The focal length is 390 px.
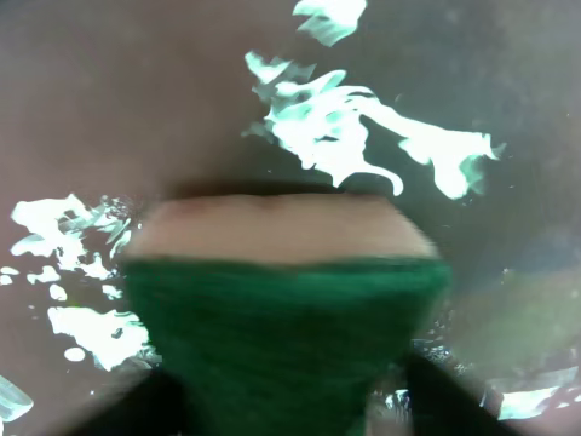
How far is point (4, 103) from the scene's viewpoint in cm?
7.7

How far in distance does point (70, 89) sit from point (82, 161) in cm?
1.4

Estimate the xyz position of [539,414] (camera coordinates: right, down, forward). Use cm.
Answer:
(7.2, 5.7, 11.0)

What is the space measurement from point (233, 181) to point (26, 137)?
4.2 cm

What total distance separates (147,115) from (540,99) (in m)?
0.084

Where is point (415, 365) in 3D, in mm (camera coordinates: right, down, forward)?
(25, 30, 79)

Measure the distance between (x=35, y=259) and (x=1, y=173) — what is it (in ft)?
0.064

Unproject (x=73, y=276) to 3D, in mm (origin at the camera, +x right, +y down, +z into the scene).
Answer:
(-49, 13, 89)

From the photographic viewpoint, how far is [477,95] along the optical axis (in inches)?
3.26

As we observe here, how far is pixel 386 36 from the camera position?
78 mm

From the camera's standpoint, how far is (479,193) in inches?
3.52

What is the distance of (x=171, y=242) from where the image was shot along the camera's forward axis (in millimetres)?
74

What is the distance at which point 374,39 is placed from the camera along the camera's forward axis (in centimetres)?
7.8

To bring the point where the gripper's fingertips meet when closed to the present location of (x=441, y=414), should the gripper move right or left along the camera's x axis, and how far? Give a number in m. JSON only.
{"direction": "right", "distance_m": 0.024}

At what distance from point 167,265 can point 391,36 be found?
6.2cm

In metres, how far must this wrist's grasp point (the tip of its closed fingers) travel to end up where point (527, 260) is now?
0.062

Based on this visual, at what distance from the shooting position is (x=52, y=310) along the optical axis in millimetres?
91

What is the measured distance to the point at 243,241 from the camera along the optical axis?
7.3 cm

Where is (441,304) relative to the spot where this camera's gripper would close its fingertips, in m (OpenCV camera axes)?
(0.037, -0.012, 0.002)

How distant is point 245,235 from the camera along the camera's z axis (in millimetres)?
75

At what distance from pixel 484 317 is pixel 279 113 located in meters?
0.073
